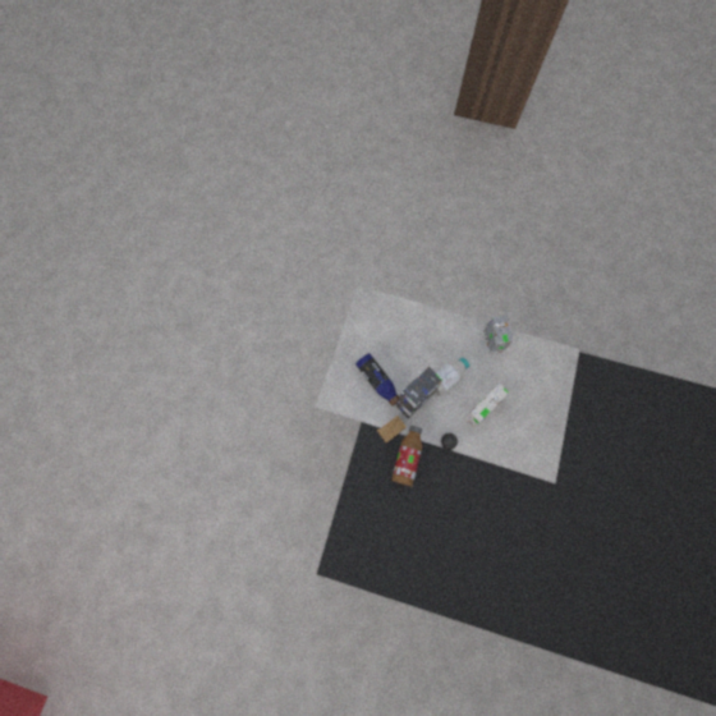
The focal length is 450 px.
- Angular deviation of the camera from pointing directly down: 18 degrees
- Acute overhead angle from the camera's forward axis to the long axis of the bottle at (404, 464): 18 degrees
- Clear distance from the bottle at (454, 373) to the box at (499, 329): 6.9 cm
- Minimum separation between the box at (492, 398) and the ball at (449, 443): 4.9 cm
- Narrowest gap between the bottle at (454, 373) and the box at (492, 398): 6.7 cm
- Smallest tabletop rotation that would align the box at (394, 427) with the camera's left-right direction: 36 degrees
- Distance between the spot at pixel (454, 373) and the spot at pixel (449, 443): 16.1 cm
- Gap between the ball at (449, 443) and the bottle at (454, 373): 8.8 cm
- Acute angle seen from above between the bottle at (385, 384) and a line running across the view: 54 degrees
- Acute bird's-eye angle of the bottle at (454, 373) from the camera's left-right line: 38 degrees
